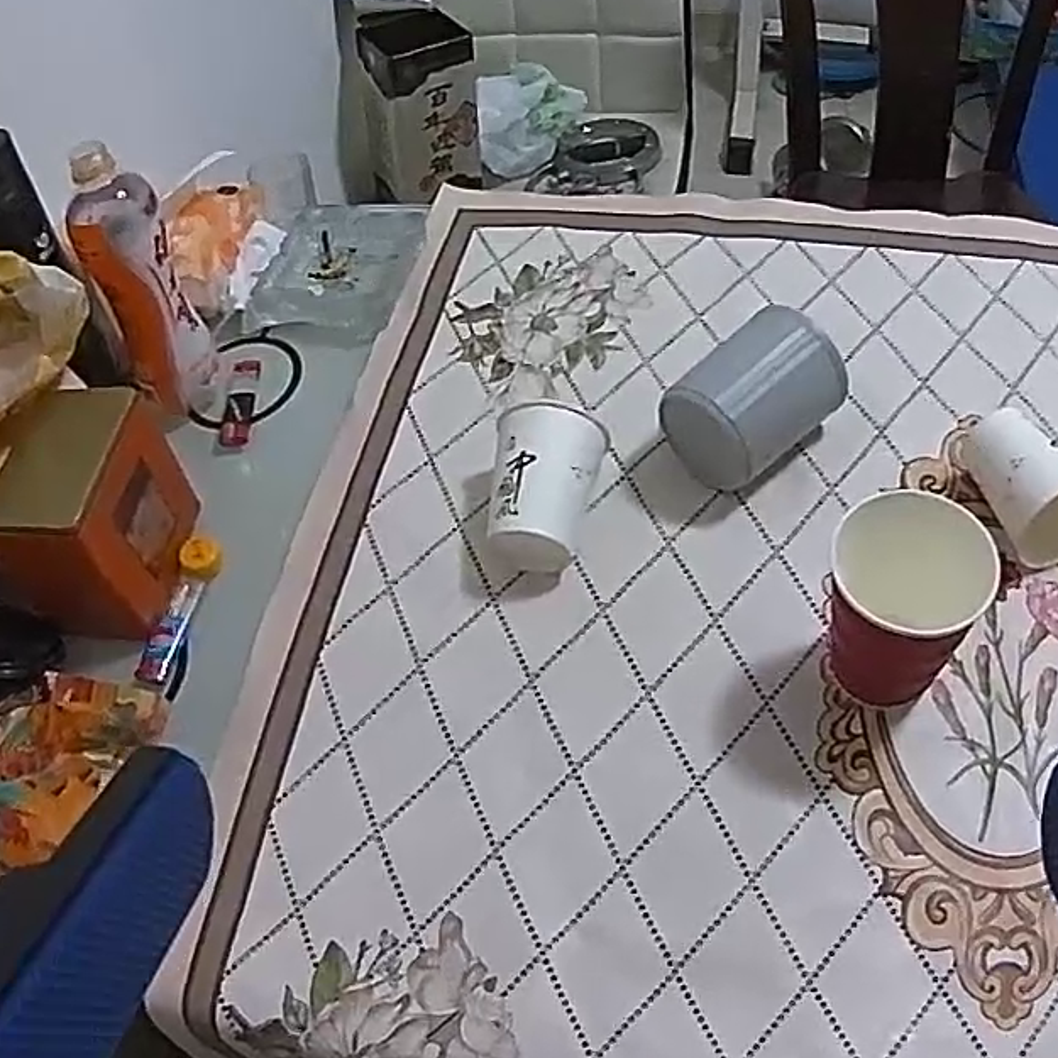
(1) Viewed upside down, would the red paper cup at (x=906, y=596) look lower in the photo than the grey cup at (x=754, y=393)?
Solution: No.
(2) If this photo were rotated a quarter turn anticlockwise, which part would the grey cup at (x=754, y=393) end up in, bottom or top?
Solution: Top.
